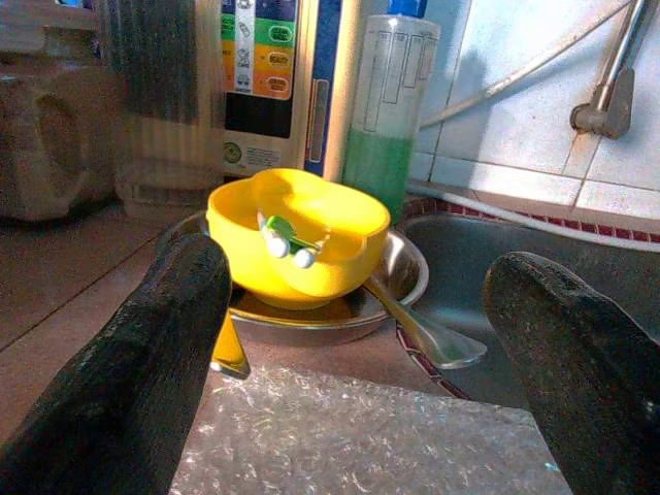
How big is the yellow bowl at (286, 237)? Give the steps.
Physical span ≈ 9.8 cm
Endpoints: (208, 208), (372, 269)
Span in pixels = √((372 - 208)² + (269 - 208)²) = 175 px
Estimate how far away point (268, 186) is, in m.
0.304
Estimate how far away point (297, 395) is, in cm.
17.5
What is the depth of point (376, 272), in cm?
29.5
